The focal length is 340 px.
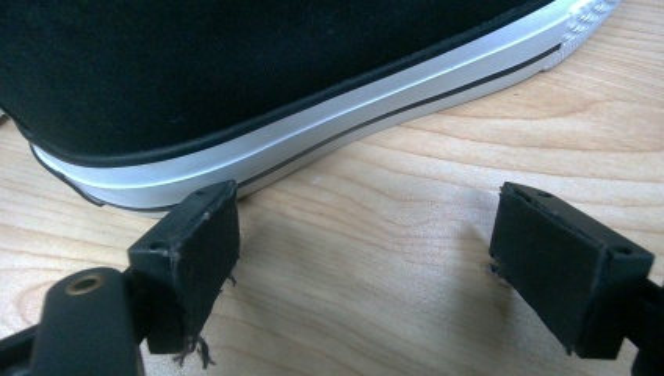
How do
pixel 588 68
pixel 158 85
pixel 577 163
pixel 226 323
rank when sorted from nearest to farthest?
pixel 158 85, pixel 226 323, pixel 577 163, pixel 588 68

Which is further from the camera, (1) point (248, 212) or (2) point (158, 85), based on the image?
(1) point (248, 212)

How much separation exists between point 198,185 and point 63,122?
1.23 inches

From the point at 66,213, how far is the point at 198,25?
0.269 feet

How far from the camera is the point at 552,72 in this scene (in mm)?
136

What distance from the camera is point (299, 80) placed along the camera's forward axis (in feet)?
0.285

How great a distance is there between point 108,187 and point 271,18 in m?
0.059

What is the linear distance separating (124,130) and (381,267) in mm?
76

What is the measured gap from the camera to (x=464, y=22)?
0.099 metres

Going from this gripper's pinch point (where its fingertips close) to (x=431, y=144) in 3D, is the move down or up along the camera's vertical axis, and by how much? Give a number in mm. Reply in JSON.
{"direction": "up", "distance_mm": 24}

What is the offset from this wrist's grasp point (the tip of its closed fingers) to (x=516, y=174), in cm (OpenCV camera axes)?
(5.4, -1.3, 0.2)

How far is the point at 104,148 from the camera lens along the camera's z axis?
0.259 feet

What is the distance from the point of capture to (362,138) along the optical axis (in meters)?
0.122

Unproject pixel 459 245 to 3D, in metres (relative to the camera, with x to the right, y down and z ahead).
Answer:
(0.040, 0.017, 0.104)

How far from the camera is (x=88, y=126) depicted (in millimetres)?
75

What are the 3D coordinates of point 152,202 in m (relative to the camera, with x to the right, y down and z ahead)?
(-0.049, 0.004, 0.092)

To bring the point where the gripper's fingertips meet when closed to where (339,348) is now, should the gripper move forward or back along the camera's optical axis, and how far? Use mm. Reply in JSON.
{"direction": "back", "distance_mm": 21}

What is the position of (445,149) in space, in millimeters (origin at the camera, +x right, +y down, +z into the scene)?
(40, -14, 119)

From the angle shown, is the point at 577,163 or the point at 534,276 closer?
the point at 534,276

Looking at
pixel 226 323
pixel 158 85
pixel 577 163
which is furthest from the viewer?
pixel 577 163

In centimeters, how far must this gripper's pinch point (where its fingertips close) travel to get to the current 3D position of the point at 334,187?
1.2

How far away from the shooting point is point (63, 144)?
8.0 centimetres

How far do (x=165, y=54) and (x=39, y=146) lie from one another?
0.043 meters

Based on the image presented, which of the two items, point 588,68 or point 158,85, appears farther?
point 588,68

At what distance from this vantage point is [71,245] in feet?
0.343

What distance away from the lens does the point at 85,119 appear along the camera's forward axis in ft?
0.241

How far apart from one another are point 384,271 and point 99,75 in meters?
0.085
